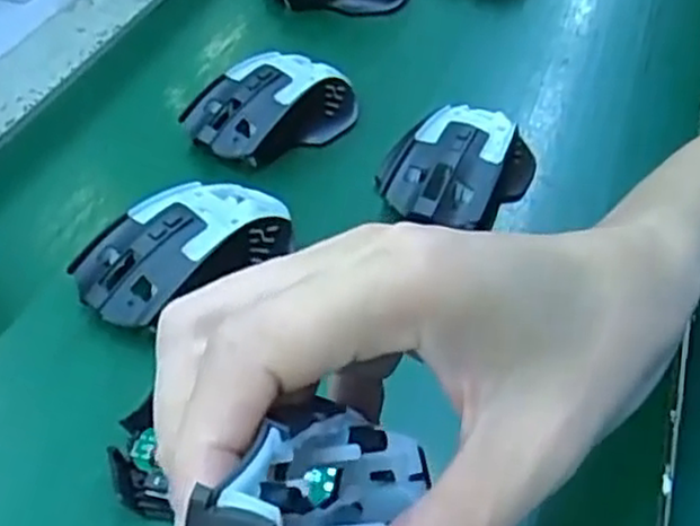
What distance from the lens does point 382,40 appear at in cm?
59.9

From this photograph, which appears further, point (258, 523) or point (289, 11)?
point (289, 11)

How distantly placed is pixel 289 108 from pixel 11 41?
0.222m

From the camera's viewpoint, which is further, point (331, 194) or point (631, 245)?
point (331, 194)

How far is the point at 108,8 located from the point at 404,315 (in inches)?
20.60

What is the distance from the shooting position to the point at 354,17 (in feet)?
2.022

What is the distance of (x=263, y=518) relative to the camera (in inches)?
5.39

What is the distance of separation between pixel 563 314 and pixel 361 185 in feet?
1.079

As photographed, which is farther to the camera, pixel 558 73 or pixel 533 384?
pixel 558 73

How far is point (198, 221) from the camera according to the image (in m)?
0.407

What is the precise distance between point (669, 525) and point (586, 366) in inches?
8.13

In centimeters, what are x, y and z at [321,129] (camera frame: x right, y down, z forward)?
(-1.7, -8.1, 50.7)

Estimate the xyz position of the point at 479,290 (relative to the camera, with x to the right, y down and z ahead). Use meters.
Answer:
(0.026, 0.005, 0.164)

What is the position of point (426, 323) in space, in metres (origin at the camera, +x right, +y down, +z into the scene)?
(0.015, 0.012, 0.163)

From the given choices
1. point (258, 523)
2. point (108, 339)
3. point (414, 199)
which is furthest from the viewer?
point (414, 199)

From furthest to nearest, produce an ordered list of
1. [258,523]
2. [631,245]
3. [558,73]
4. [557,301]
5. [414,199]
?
[558,73] > [414,199] > [631,245] > [557,301] > [258,523]

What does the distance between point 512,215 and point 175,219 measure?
193mm

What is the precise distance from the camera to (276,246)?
43.6cm

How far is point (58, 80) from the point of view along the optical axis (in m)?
0.542

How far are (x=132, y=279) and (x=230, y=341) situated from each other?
0.832ft

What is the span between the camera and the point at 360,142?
1.696 ft

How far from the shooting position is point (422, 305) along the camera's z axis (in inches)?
6.36

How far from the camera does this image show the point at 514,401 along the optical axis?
173 mm
